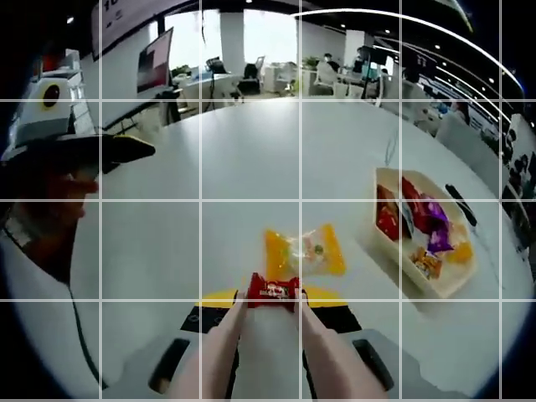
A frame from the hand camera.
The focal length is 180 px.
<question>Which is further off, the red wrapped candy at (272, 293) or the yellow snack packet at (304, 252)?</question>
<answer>The yellow snack packet is the farther one.</answer>
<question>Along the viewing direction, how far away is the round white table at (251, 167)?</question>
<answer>About 26.6cm from the camera.</answer>
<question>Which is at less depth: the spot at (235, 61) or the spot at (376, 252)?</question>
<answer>Closer: the spot at (376, 252)</answer>
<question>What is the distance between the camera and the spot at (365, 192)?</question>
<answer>Roughly 23.3cm from the viewpoint.</answer>
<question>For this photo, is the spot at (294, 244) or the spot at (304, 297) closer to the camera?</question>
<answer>That would be the spot at (304, 297).</answer>
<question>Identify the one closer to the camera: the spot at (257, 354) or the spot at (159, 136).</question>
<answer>It's the spot at (257, 354).</answer>
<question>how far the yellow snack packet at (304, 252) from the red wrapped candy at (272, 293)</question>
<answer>Somewhere around 4.7cm.</answer>
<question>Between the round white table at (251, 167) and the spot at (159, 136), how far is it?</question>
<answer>roughly 32.8cm</answer>
